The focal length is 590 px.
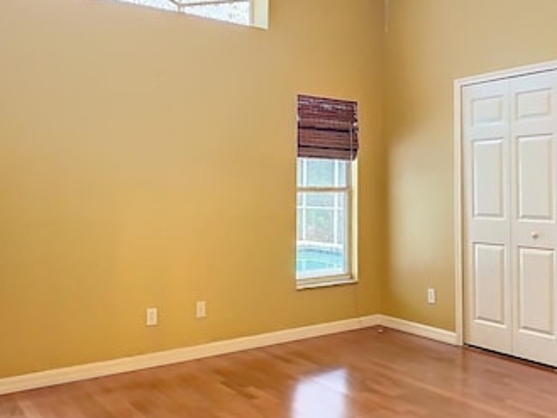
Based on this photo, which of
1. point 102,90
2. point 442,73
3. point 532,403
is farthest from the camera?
point 442,73

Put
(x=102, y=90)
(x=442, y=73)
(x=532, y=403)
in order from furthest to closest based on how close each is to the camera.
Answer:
1. (x=442, y=73)
2. (x=102, y=90)
3. (x=532, y=403)

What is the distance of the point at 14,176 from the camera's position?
383 cm

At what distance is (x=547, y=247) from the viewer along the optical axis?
4.07m

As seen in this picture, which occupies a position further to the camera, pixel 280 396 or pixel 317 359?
pixel 317 359

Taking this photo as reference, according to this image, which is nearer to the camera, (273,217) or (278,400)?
(278,400)

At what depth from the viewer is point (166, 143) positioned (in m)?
4.37

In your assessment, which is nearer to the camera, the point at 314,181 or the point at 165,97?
the point at 165,97

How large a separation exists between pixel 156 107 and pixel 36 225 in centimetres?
115

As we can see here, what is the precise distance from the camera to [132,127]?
4230mm

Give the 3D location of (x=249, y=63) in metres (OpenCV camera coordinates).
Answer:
(-0.22, -1.16, 4.71)

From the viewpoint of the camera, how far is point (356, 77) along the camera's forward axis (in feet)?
17.4

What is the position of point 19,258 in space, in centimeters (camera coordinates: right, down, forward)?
(-162, 31, 386)

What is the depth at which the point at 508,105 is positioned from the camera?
14.2 feet

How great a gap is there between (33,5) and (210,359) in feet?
8.88

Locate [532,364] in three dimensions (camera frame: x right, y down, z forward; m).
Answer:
(1.86, 1.14, 4.15)

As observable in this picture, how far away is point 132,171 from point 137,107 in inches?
18.0

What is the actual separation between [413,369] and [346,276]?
1379 mm

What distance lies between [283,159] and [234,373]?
69.8 inches

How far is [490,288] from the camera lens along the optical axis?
14.8 feet

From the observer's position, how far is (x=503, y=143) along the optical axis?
172 inches

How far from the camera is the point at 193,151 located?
448cm

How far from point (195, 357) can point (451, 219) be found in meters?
2.34
